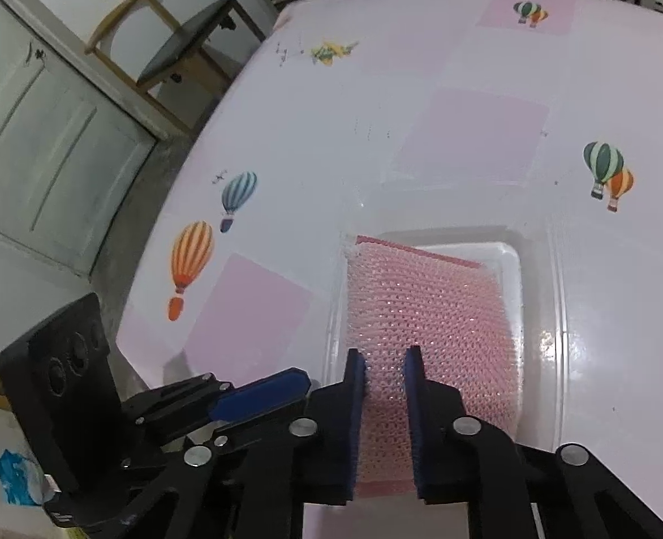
<question>I need to know: is the surface at (648, 180) over 10 cm from the camera? Return a boolean.</question>
<answer>True</answer>
<question>As seen in the photo, which lies farther from the camera: the surface at (125, 440) or the surface at (386, 61)?</question>
<answer>The surface at (386, 61).</answer>
<question>How far into the scene is the surface at (288, 304), counting from the camera? A rough figure will do.</question>
<answer>Roughly 24 cm.</answer>
